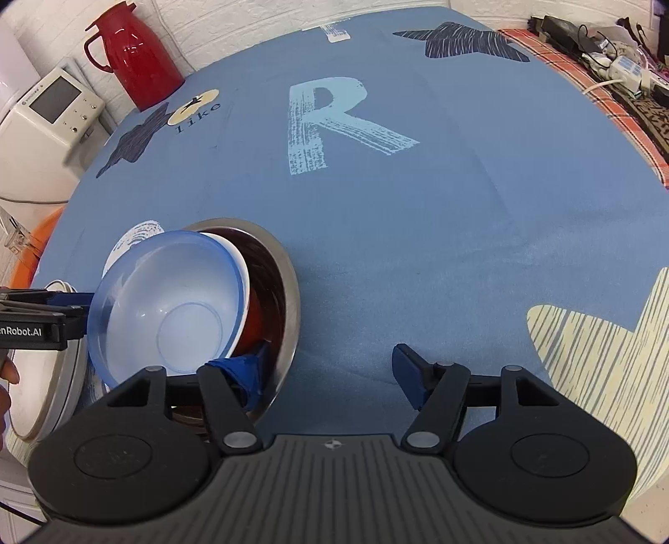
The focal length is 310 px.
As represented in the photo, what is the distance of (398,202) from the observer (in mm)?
222

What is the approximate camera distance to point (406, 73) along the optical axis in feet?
1.069

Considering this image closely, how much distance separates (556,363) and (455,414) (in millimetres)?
122

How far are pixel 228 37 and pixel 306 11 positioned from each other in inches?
7.89

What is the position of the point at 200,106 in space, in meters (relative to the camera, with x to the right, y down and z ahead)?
(-0.230, -0.287, 0.446)

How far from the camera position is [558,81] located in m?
0.262

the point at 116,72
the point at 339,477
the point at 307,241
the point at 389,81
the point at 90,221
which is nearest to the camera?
the point at 339,477

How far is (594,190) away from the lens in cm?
18.0

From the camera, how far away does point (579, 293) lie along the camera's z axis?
0.497 feet

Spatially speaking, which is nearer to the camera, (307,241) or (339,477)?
(339,477)

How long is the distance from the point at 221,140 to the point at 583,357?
0.412m

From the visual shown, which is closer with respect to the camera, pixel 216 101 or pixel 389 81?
pixel 389 81

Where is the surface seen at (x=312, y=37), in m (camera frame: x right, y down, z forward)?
(-0.045, -0.488, 0.511)

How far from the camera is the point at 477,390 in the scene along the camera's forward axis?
0.079 meters

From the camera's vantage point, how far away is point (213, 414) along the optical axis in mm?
64

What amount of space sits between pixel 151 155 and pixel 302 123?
264mm

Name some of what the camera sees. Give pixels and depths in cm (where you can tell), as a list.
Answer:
- steel bowl (289, 301): 13.4 cm
- clear blue plastic bowl (167, 310)
- red jug (138, 63): 48.8 cm

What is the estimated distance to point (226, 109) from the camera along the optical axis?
15.66 inches
